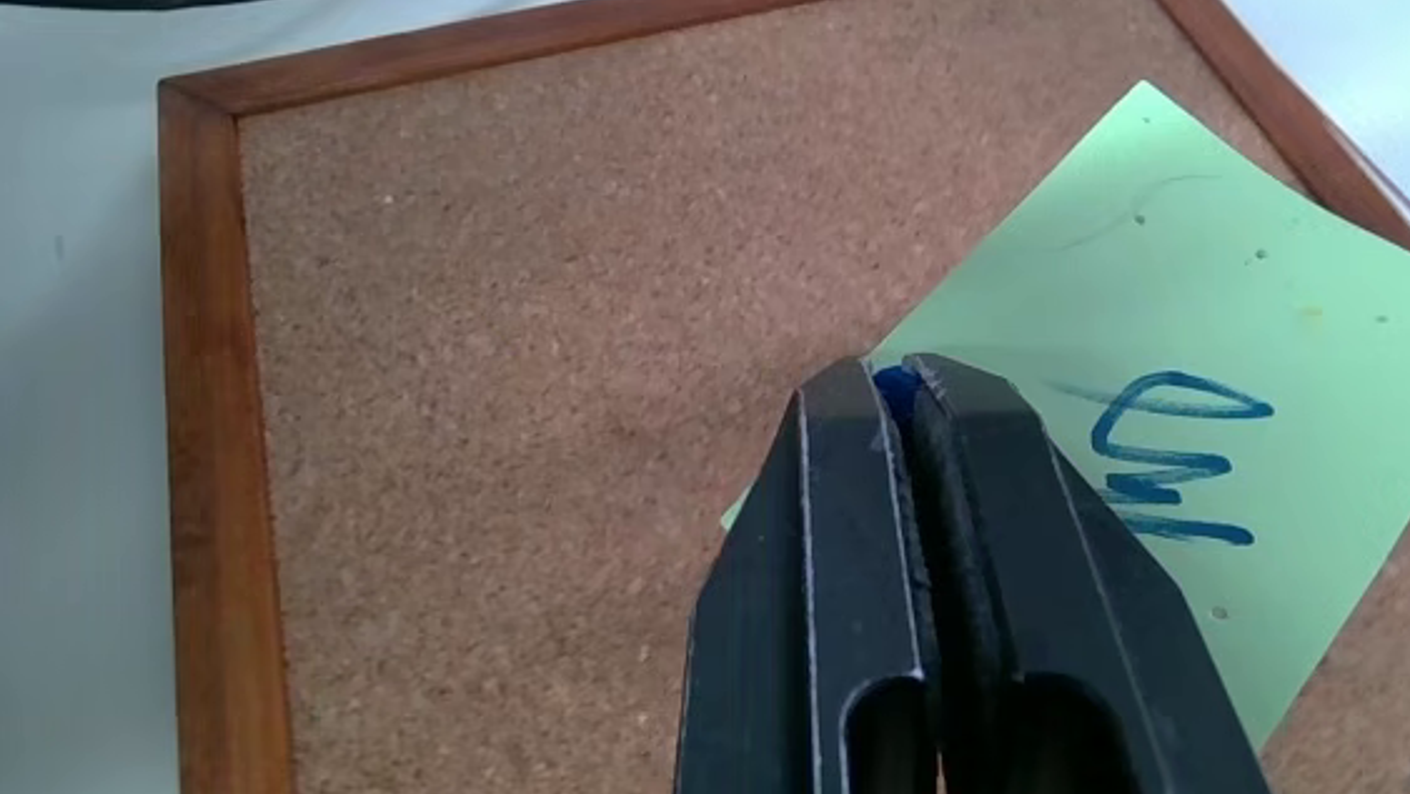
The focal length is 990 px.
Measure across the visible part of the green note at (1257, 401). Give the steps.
Real span ≈ 6.3 cm
Edge pixels: (1039, 186), (1397, 540)
Span in pixels = √((1397 − 1039)² + (540 − 186)²) = 503 px
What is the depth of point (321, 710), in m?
0.177
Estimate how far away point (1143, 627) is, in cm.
6.2
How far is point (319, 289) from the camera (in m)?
0.226
